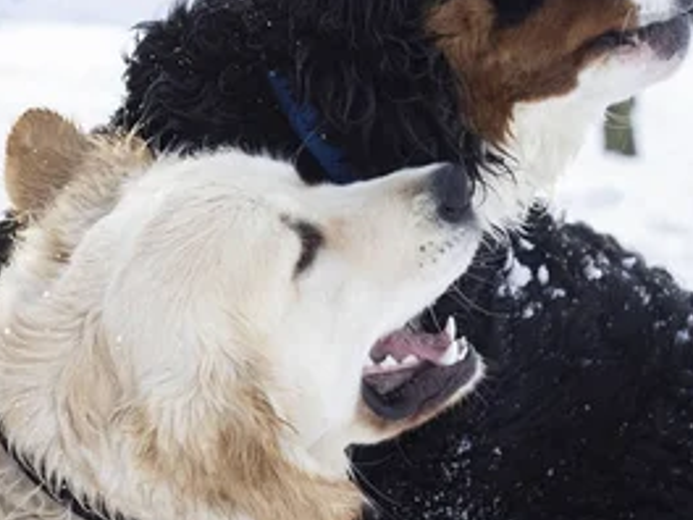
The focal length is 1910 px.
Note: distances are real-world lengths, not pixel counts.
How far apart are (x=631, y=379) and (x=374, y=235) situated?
597mm

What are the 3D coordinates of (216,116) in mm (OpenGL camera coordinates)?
(-236, 260, -3530)

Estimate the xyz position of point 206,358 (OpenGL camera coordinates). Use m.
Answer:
(-0.22, -0.16, -3.06)

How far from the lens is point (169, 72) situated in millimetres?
3608

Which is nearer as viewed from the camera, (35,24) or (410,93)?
(410,93)

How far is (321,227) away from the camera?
3209mm

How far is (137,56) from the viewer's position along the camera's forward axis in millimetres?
3704

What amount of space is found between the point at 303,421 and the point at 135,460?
309 millimetres

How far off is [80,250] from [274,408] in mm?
417

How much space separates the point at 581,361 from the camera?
3491 millimetres

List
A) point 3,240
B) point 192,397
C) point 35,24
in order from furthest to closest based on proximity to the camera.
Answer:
point 35,24
point 3,240
point 192,397

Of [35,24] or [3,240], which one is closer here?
[3,240]

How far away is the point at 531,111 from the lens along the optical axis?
3.81m

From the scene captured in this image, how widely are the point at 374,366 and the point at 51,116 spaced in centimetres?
73

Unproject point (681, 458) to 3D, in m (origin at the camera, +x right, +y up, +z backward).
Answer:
(0.60, -0.36, -3.39)

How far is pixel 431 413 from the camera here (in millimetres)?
3337

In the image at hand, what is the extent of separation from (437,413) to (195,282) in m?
0.59

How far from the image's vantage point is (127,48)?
382cm

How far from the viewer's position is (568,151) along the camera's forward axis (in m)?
3.94

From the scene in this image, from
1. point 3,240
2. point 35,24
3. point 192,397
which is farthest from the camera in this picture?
point 35,24

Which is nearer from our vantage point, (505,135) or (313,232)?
(313,232)

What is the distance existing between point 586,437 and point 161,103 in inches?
39.3

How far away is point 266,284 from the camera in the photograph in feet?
10.3
